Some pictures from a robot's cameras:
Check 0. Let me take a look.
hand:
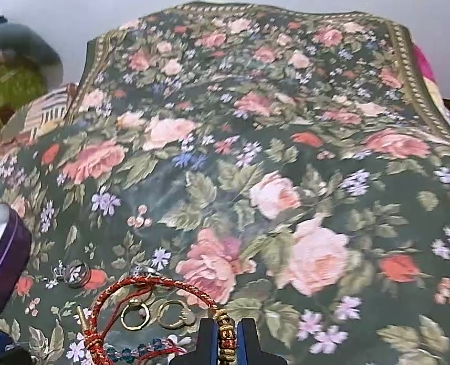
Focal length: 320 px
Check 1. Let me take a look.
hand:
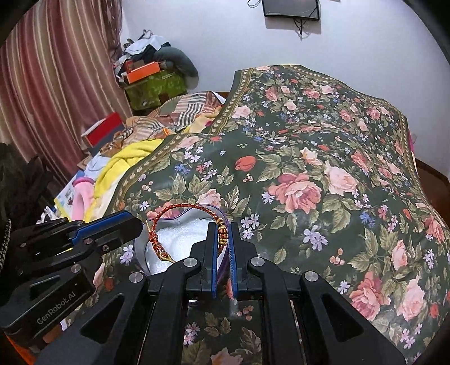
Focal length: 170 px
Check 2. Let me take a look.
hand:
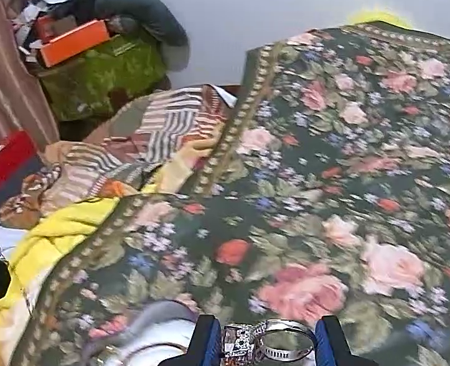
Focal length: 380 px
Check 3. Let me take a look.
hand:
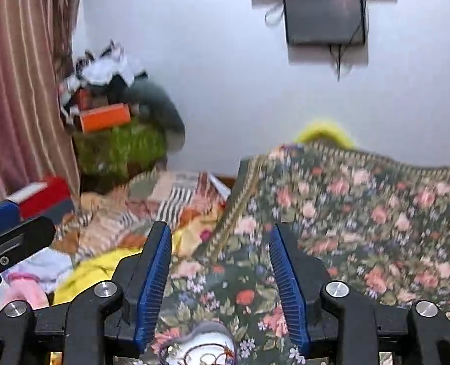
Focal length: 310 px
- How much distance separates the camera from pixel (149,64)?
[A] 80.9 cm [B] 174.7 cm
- [B]
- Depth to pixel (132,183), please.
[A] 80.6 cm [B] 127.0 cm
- [B]
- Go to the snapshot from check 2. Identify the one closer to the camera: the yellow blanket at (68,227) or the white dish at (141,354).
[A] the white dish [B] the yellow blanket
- [A]
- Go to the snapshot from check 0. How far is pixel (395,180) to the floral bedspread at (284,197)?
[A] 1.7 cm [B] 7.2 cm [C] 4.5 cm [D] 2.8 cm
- [B]
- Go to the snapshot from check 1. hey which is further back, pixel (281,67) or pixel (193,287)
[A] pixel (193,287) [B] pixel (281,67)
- [B]
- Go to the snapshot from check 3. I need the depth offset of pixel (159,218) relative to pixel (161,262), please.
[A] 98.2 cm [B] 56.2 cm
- [A]
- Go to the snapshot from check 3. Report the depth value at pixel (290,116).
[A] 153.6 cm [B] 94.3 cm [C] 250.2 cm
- [A]
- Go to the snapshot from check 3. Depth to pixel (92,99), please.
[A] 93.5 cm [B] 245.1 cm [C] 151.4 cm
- [C]
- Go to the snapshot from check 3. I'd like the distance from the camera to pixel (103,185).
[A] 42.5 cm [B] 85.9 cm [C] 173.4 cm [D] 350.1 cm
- [C]
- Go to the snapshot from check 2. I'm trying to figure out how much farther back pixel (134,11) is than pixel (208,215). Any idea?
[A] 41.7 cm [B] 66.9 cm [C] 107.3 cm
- [C]
